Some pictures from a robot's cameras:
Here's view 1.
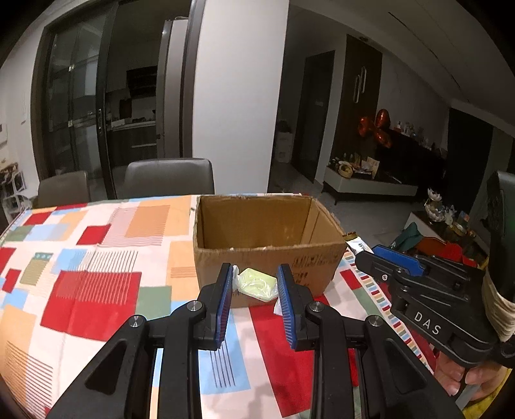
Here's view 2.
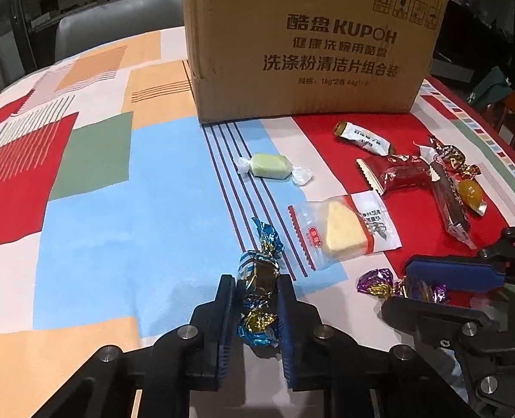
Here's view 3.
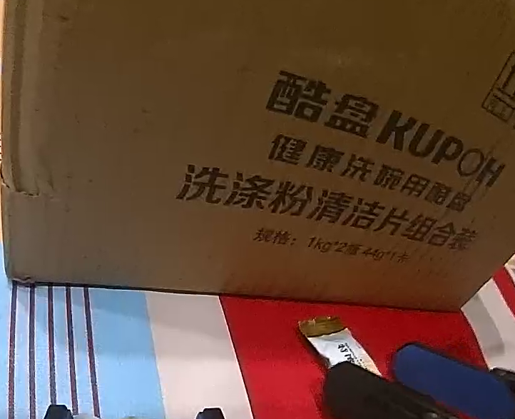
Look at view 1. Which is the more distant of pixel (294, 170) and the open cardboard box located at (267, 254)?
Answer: Pixel (294, 170)
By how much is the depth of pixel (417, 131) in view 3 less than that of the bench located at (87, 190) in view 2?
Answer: 0.03 m
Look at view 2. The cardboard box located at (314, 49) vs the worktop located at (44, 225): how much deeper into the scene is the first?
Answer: Approximately 0.03 m
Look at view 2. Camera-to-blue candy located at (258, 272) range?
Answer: Approximately 0.11 m
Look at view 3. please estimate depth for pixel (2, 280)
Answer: Approximately 0.14 m
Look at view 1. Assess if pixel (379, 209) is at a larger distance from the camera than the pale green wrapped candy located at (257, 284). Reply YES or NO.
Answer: YES
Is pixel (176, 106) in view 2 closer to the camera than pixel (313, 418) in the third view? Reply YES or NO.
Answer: NO
